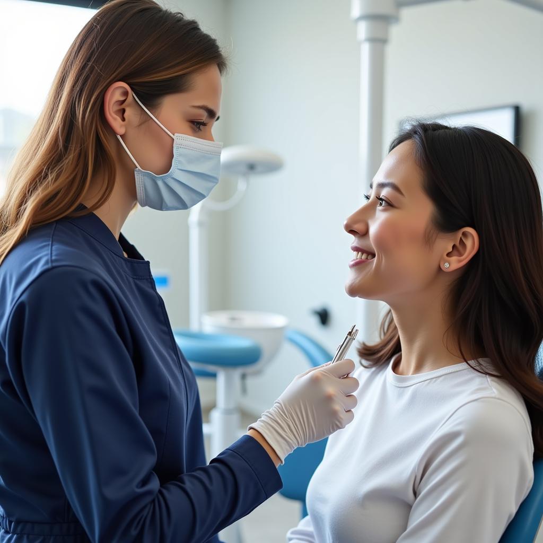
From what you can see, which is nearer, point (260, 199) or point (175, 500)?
point (175, 500)

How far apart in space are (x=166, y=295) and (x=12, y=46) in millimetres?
1725

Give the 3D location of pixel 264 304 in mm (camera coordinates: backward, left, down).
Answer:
(-4066, 44, 215)

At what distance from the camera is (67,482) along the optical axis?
776mm

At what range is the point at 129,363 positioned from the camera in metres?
0.83

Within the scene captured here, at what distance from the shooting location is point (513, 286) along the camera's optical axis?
107 centimetres

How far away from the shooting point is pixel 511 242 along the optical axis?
107 cm

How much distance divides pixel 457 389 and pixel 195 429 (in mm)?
479

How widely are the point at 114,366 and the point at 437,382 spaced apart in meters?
0.58

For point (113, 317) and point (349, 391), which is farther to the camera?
point (349, 391)

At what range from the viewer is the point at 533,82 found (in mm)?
2412

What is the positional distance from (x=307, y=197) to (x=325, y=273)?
18.7 inches

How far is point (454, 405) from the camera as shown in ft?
3.30

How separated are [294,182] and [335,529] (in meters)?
2.85

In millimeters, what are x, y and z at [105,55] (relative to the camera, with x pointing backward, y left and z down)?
(-956, 258, -334)

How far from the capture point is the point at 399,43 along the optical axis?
3.01 metres

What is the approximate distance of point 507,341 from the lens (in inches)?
43.0

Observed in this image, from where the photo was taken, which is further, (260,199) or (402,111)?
(260,199)

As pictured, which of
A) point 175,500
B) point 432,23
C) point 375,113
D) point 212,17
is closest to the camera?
point 175,500

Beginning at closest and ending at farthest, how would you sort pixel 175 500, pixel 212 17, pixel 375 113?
1. pixel 175 500
2. pixel 375 113
3. pixel 212 17

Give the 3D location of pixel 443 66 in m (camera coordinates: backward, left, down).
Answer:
(-2.80, -0.78, -0.93)

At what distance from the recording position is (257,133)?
403cm

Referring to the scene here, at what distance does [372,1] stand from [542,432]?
1062mm
